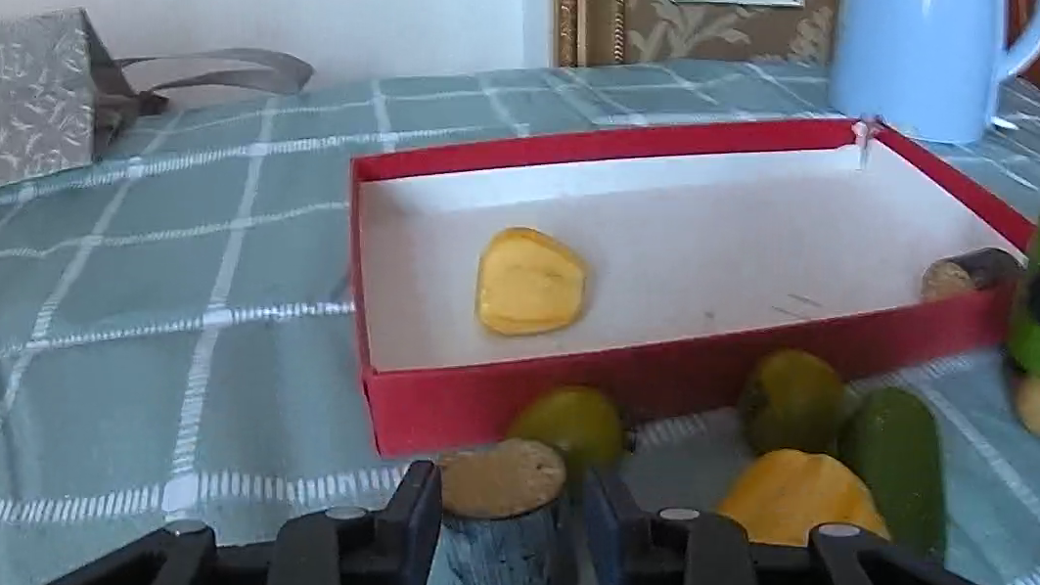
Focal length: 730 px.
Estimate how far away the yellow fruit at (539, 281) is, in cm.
28.1
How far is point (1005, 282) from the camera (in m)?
0.26
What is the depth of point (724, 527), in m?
0.10
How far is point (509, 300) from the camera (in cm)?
27.4
